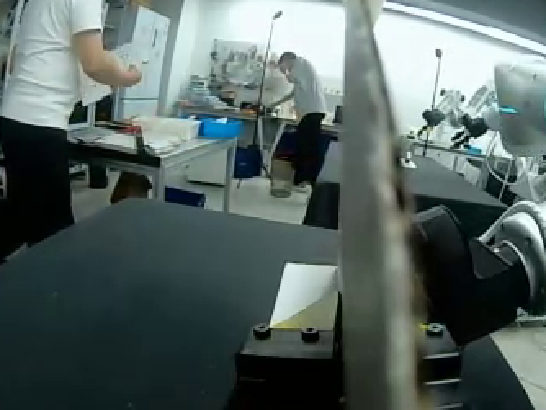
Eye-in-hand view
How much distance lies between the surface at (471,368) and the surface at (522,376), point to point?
About 1288 millimeters.
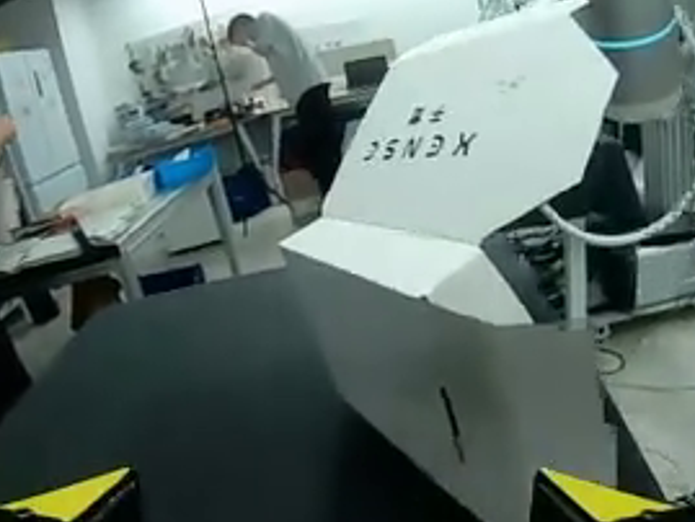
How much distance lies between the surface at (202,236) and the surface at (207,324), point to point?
About 3151 millimeters.
